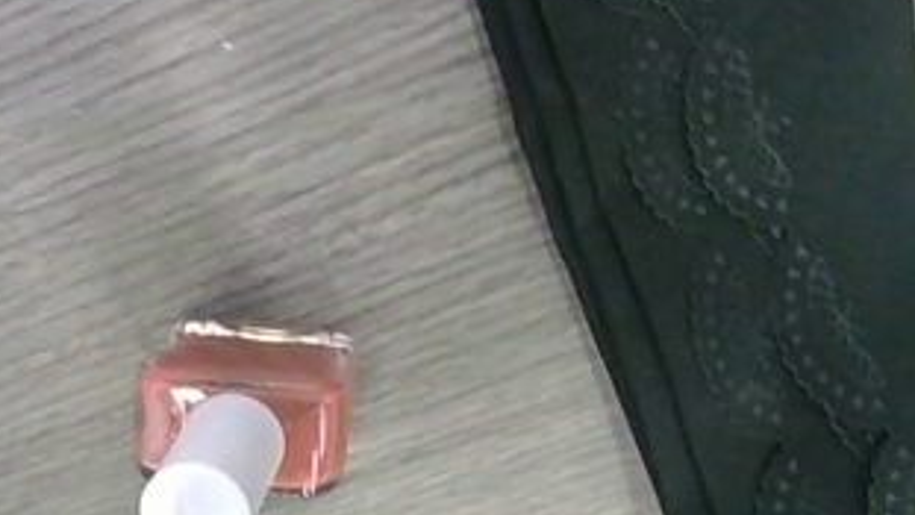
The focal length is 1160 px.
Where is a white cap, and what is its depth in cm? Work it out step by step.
Pixel: (207, 492)
Opposite edges: (170, 449), (259, 501)
Size in pixels = √((259 - 170)² + (501 - 449)²) = 103 px
Actual size ≈ 1.5 cm
Distance from the camera = focal length × actual size / size in pixels = 1160 × 1.5 / 103 = 16.9 cm
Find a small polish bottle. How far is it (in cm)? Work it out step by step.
Pixel: (245, 410)
Opposite edges: (139, 444), (345, 444)
Size in pixels = 345 - 139 = 206 px
Actual size ≈ 3.4 cm
Distance from the camera = focal length × actual size / size in pixels = 1160 × 3.4 / 206 = 19.1 cm
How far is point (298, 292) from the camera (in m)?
0.211
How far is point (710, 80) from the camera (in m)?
0.187
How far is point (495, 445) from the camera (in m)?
0.218
